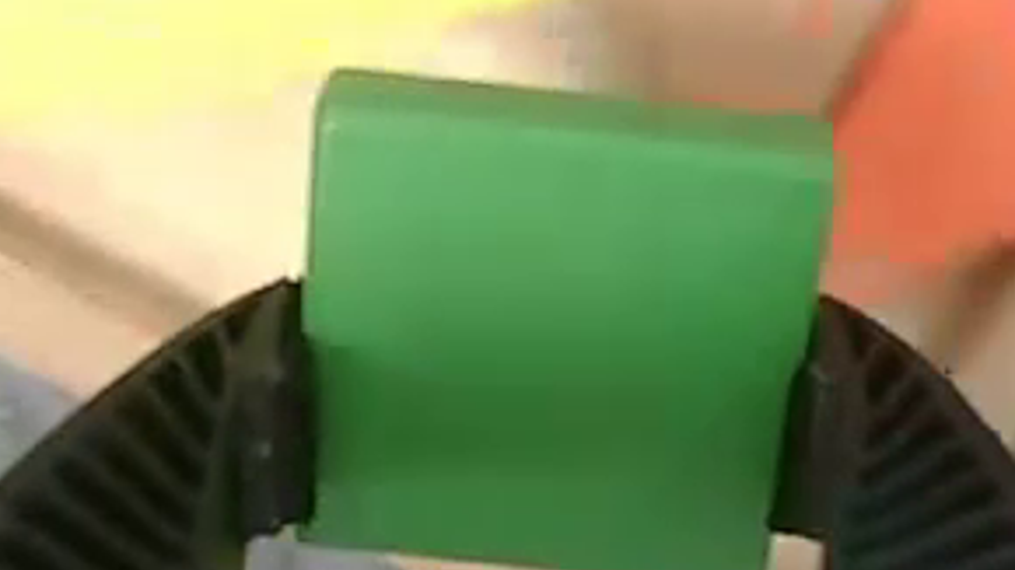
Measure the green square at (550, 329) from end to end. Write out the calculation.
Real size ≈ 3.7 cm
Endpoints: (306, 305), (800, 355)
Size in the image = √((800 - 306)² + (355 - 305)²) = 497 px
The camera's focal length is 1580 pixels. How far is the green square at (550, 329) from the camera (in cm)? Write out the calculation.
Distance = focal length · real size / size in the image = 1580 · 3.7 / 497 = 11.8 cm
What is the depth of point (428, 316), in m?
0.12
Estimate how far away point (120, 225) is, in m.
0.15
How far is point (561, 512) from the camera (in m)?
0.12
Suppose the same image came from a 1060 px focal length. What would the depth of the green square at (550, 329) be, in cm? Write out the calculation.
Distance = focal length · real size / size in the image = 1060 · 3.7 / 497 = 7.9 cm
